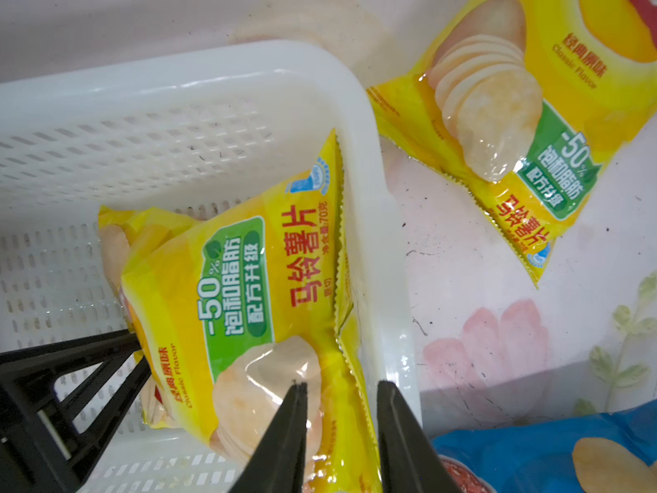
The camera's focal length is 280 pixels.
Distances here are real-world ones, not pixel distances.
[request] I'd like to know the distance between the spot at [502, 109] and the spot at [336, 70].
[reply] About 9.8 cm.
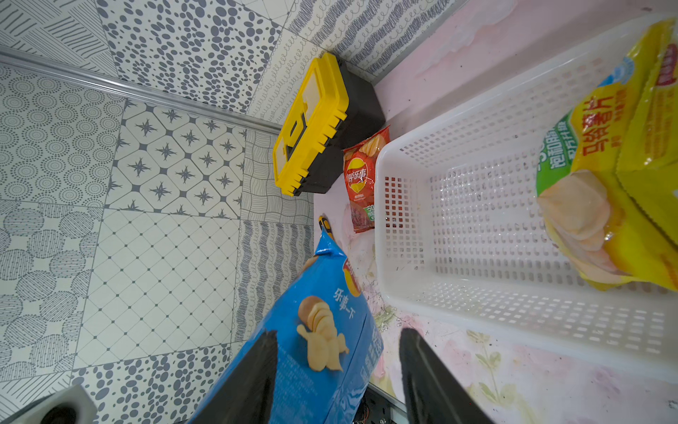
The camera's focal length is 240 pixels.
[request] I'd like to know the distance between the spot at [164, 392] and the spot at [224, 348].
[reply] About 15.8 cm.
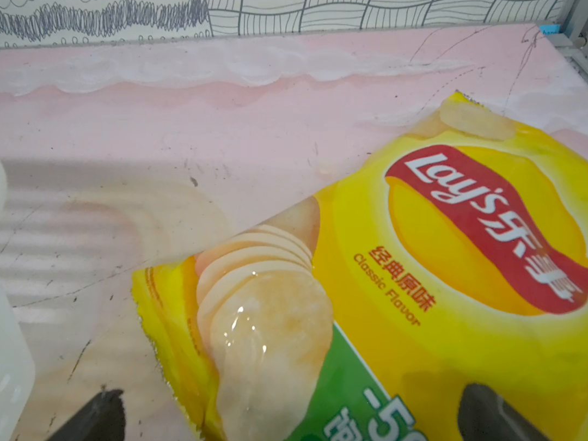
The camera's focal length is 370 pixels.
[request] I'd like to know the distance between the spot at [573, 409] and the spot at [565, 83].
[reply] About 27.8 cm.
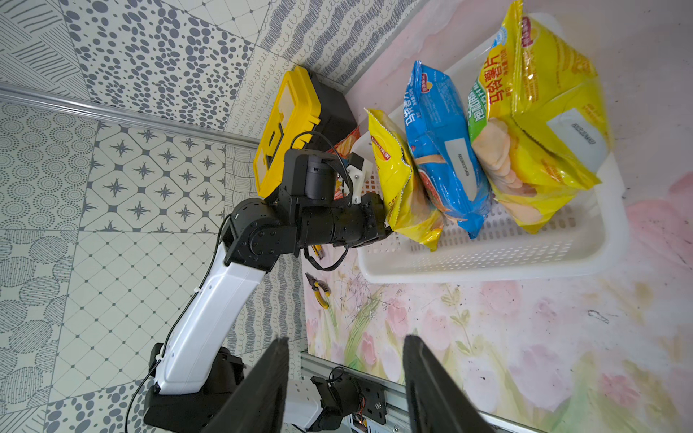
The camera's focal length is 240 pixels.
[request] I'd like to know the distance between the spot at [213, 274] and the spot at [627, 90].
[reply] About 51.9 cm.
